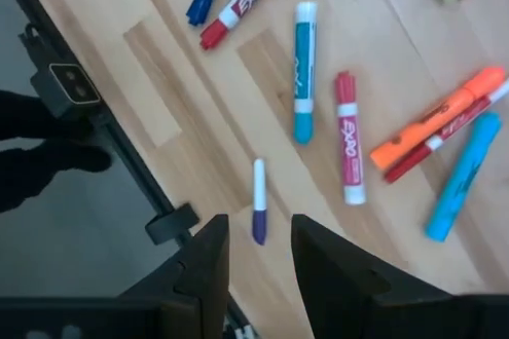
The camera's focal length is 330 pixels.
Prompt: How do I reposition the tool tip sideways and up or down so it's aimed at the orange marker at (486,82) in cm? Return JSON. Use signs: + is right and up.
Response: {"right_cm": 20.2, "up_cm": 2.6}

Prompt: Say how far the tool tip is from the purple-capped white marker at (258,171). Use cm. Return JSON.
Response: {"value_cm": 22.1}

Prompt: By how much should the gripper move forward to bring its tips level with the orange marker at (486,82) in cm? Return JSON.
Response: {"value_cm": 18.4}

